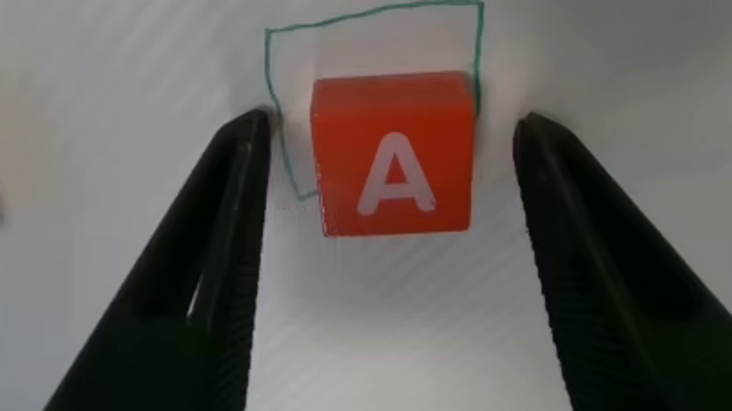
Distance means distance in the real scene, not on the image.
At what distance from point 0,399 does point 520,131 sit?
0.160 m

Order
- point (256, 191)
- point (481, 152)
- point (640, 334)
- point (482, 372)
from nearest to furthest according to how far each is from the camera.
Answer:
1. point (640, 334)
2. point (256, 191)
3. point (481, 152)
4. point (482, 372)

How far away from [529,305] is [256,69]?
89 millimetres

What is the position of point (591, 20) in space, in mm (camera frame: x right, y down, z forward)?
(43, -35, 110)

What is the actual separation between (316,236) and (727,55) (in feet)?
0.305

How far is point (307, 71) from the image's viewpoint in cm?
11.4

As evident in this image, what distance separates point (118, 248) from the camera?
138mm

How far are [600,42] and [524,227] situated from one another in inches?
1.76

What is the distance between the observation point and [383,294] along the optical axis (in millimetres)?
148

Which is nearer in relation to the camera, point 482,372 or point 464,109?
point 464,109

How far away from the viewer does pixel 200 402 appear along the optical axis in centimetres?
6.9

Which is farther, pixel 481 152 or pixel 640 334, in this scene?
pixel 481 152

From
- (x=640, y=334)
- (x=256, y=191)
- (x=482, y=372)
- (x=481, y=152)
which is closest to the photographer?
(x=640, y=334)

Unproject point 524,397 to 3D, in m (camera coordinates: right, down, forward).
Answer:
(0.044, 0.053, 0.170)

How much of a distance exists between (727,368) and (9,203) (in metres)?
0.138

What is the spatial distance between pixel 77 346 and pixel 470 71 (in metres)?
0.124

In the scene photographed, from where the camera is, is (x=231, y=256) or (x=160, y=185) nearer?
(x=231, y=256)

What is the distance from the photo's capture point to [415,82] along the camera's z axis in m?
0.112

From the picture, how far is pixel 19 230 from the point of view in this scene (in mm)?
134

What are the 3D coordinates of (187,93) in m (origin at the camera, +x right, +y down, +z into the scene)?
(-0.036, -0.023, 0.116)

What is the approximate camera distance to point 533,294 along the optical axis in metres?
0.149

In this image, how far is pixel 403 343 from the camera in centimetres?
15.7

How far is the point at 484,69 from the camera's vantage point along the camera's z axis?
115 millimetres
